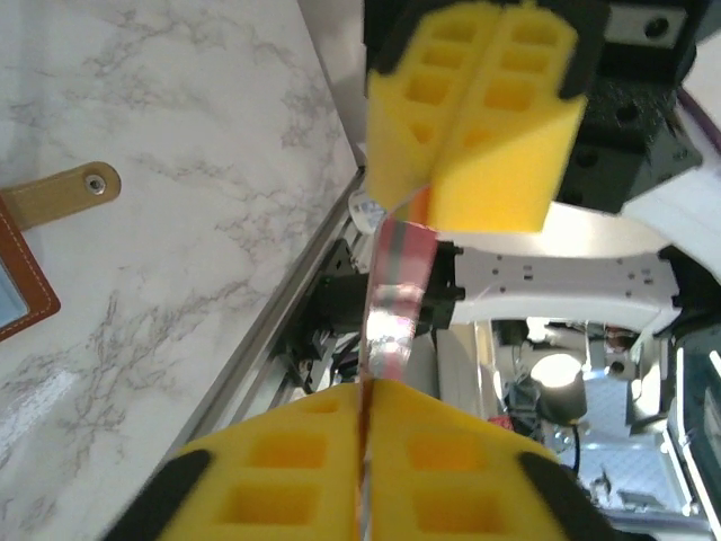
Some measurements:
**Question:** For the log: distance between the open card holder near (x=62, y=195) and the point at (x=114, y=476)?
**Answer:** 15.3 centimetres

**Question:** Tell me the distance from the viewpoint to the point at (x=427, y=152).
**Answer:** 9.2 centimetres

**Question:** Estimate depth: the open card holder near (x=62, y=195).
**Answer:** 22.1 centimetres

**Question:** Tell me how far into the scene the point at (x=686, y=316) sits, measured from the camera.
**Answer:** 37.7 centimetres

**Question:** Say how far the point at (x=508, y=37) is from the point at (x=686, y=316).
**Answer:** 37.9 centimetres

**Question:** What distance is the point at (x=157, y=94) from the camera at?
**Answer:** 31.3 centimetres

